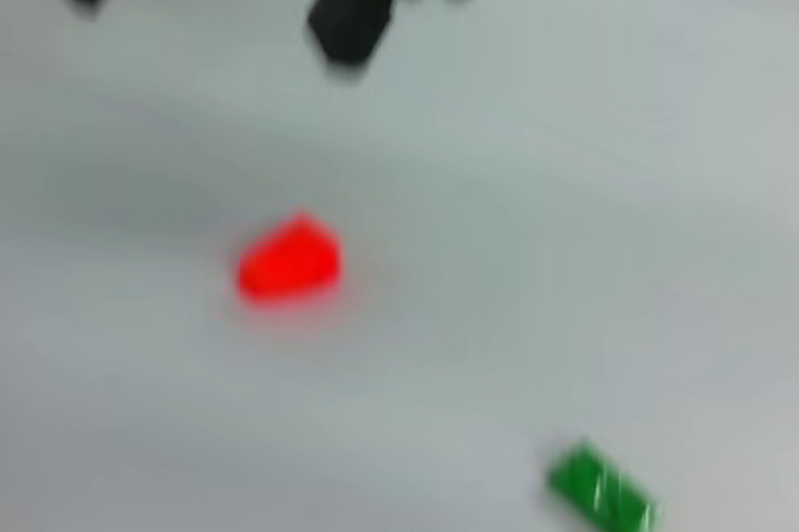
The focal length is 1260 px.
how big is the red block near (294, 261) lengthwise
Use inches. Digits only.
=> 1.5
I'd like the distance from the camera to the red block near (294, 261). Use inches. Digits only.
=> 16.7
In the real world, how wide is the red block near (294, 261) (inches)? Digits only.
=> 0.9
